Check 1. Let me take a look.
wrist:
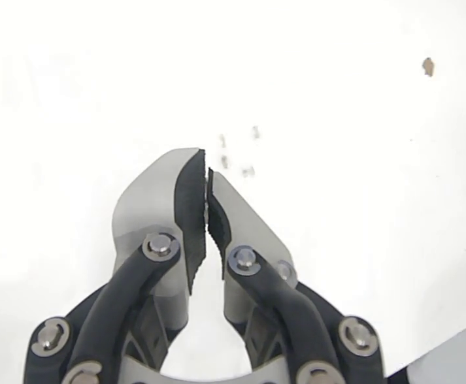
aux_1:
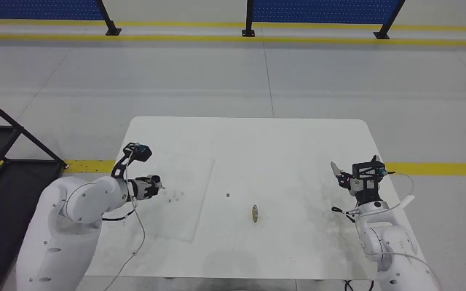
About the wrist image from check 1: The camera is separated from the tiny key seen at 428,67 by 24.3 centimeters.
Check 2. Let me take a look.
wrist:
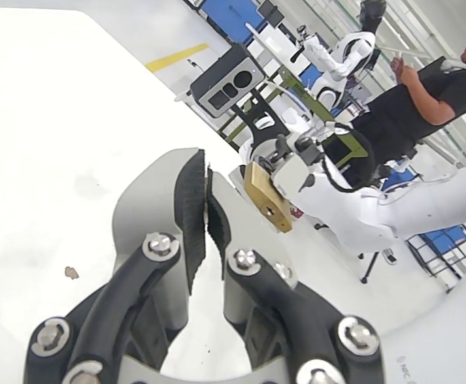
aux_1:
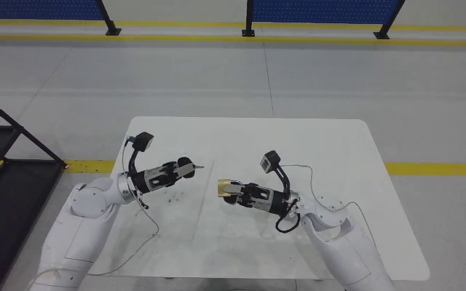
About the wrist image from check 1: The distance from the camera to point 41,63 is 16.6 centimeters.
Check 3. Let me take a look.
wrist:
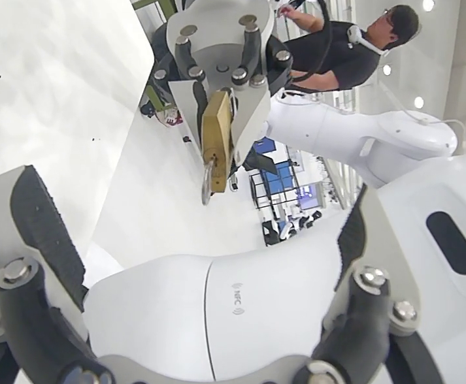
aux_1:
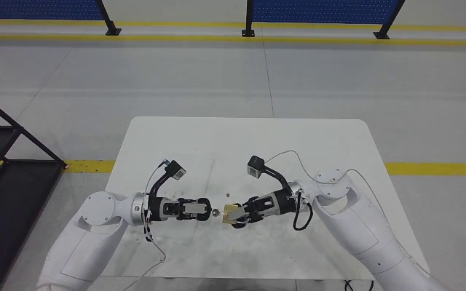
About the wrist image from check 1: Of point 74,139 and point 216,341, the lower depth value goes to point 74,139.
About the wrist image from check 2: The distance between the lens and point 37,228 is 28.3 centimeters.
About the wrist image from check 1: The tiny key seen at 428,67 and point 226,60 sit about 16.5 centimeters from each other.
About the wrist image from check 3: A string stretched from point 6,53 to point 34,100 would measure 4.7 centimeters.
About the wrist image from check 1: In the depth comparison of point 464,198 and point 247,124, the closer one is point 247,124.
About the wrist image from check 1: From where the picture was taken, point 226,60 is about 19.6 centimeters away.
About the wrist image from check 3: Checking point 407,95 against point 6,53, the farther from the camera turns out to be point 407,95.
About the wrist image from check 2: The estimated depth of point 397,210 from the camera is 57.5 centimeters.
